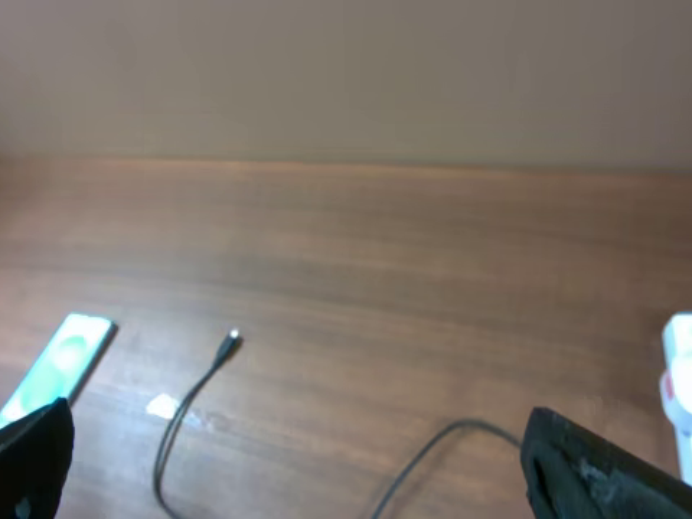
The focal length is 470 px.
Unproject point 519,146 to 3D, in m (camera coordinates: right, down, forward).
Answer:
(0.201, -0.132, 0.567)

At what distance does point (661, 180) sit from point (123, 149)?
2.424 ft

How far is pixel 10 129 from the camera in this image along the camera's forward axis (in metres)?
0.764

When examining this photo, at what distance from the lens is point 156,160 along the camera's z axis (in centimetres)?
72.4

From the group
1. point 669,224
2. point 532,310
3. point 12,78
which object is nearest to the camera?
point 532,310

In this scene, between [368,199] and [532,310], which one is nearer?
[532,310]

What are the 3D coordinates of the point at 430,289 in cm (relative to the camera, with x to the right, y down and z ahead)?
(8.4, 3.0, 48.5)

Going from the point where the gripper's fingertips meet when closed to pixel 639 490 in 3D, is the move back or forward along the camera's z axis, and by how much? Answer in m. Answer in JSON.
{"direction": "back", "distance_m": 0.026}

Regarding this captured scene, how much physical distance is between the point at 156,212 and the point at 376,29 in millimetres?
374

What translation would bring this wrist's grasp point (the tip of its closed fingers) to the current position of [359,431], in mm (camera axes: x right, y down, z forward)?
(21, 111, 303)

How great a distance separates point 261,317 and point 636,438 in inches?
13.19

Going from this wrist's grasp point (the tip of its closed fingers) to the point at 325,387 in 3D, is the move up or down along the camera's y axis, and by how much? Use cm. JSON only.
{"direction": "down", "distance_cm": 8.2}

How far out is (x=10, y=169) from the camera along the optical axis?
0.783 metres

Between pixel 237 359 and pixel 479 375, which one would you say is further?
pixel 237 359

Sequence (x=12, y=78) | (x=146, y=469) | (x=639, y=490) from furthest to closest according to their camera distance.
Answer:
(x=12, y=78), (x=146, y=469), (x=639, y=490)

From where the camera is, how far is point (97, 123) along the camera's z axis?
0.704 m

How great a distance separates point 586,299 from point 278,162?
0.423 m

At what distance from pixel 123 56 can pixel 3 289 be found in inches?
13.80

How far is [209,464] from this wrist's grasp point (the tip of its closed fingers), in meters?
0.347

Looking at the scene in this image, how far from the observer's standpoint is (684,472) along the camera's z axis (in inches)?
13.67

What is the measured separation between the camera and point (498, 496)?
353 millimetres

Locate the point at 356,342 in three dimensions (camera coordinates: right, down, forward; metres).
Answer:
(0.009, 0.080, 0.454)

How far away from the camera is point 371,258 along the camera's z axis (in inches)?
20.58

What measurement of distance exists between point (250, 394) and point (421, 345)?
16.6 cm

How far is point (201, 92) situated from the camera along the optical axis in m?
0.614

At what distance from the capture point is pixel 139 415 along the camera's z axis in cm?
43.0

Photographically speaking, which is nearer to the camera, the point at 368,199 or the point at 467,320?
the point at 467,320
